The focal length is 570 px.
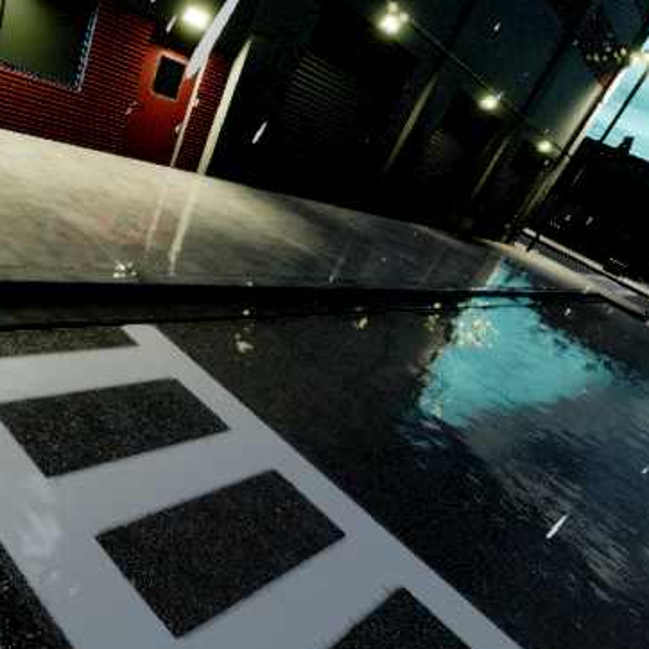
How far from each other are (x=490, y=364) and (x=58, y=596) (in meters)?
9.51

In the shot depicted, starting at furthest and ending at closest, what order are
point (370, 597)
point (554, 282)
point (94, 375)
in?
point (554, 282), point (94, 375), point (370, 597)

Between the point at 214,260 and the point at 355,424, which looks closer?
the point at 355,424

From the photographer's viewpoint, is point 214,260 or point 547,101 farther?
point 547,101

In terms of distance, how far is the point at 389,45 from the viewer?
17799 millimetres

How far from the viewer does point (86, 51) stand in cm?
1045

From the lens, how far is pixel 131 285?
6.30 m

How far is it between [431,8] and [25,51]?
1168 cm

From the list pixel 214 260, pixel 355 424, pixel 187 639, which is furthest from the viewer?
pixel 214 260

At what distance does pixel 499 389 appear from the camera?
32.7 ft

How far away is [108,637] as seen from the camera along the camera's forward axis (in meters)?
2.69

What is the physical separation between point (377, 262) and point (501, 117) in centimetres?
1405

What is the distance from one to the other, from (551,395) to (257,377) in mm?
6900

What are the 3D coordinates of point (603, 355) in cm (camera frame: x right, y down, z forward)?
(764, 106, 1740)

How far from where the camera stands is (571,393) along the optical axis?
11915 millimetres

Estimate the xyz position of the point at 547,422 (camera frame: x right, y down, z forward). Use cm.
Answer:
(347, 163, 957)

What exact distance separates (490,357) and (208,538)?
8.86 meters

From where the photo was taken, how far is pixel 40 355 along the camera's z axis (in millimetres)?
4713

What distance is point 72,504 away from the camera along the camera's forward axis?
339cm

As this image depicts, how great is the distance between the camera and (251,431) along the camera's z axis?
5.22 metres

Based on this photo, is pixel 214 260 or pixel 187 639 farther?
pixel 214 260

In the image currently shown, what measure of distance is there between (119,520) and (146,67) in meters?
10.4

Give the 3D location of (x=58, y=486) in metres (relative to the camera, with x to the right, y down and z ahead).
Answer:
(-1.76, 1.07, 3.47)
